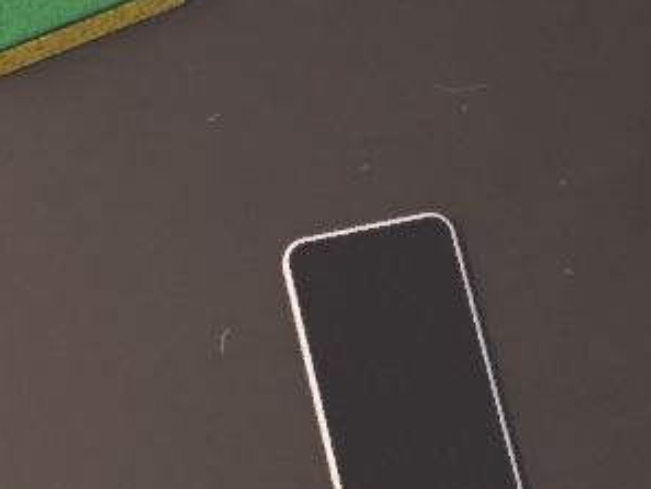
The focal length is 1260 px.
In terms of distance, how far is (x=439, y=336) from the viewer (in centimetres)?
53.2

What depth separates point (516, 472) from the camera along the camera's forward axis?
522 millimetres

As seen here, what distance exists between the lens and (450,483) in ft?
1.697

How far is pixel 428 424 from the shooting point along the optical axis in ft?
1.714

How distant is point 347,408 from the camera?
52.0 cm

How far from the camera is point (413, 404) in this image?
0.524m

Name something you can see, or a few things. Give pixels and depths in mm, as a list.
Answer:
- phone (408, 408): 523 mm

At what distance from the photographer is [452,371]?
0.529 meters
